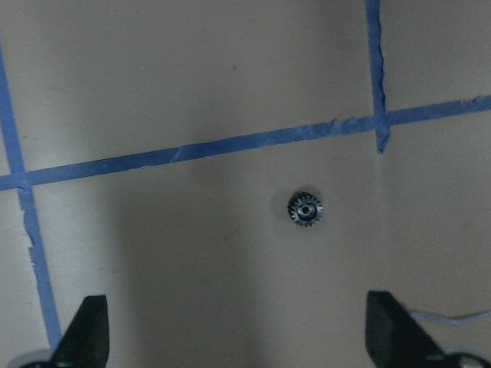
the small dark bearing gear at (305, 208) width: 23mm
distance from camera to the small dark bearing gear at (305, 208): 286mm
